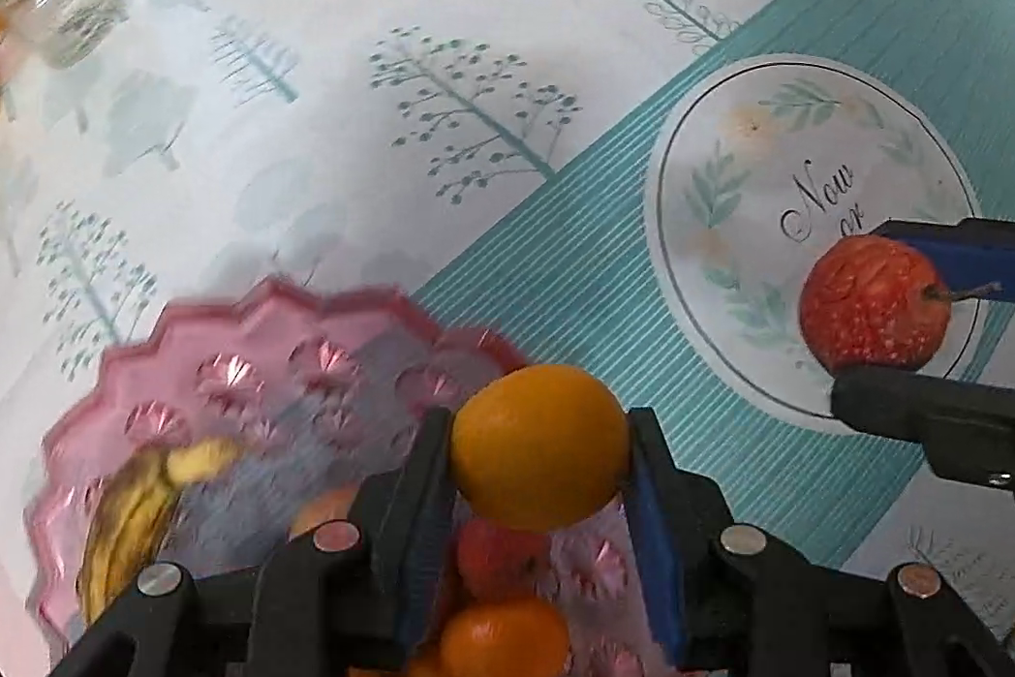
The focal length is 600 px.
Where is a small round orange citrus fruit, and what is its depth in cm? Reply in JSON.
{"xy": [540, 444], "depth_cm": 9.9}
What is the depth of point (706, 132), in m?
0.29
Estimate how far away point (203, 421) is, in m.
0.22
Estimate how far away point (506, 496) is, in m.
0.10
